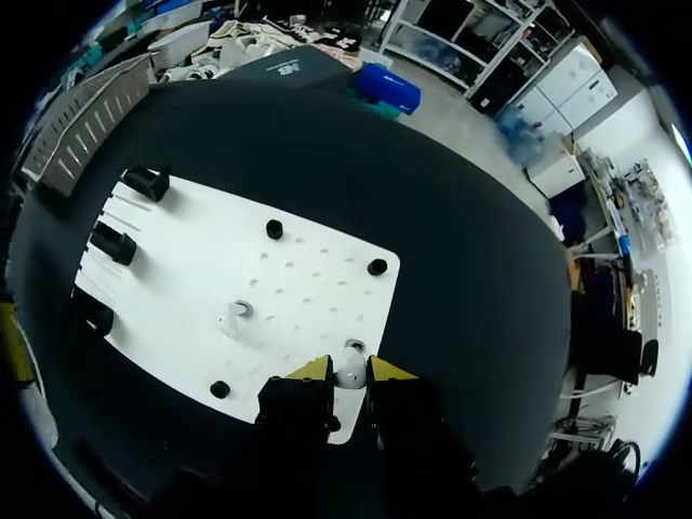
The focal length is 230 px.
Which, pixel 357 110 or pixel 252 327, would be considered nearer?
pixel 252 327

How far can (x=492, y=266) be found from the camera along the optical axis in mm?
223

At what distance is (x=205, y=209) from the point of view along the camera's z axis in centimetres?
15.1

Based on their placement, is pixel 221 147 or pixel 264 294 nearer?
pixel 264 294

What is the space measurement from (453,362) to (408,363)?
4.9 cm

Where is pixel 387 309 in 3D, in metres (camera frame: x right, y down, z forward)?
(0.028, 0.029, 0.171)

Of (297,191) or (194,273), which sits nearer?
(194,273)

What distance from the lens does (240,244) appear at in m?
0.153

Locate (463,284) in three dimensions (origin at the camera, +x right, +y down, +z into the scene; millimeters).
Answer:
(110, 13, 204)

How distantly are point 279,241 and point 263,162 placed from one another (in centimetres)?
8.5

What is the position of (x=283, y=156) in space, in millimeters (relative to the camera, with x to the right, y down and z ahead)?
(-63, -108, 188)

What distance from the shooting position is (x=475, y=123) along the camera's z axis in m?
1.739

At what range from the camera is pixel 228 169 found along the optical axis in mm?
171

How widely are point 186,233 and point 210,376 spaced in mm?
109

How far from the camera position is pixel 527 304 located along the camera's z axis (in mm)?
229

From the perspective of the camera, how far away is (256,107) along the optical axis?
0.645 ft

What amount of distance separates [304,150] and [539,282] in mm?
349

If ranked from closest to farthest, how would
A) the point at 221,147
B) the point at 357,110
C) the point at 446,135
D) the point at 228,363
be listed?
the point at 228,363, the point at 221,147, the point at 357,110, the point at 446,135

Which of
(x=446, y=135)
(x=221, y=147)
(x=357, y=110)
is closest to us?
(x=221, y=147)

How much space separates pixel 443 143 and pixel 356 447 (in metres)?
1.874

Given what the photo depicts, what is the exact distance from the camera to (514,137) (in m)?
1.707

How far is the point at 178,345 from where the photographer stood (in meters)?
0.124

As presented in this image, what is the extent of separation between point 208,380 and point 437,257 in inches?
8.52
